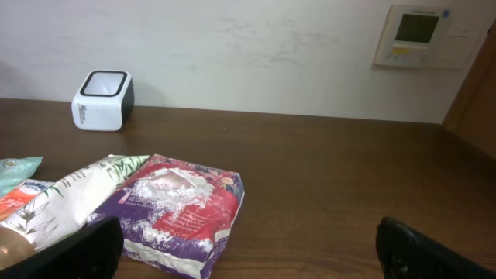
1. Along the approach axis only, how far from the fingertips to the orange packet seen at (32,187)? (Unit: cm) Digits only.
18.2
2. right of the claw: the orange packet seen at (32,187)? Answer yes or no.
no
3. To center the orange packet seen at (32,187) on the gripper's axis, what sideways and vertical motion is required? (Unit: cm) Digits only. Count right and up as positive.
(-26.6, -11.2)
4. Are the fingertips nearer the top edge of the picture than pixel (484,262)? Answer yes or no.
yes
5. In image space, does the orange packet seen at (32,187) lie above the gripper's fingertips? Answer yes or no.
yes
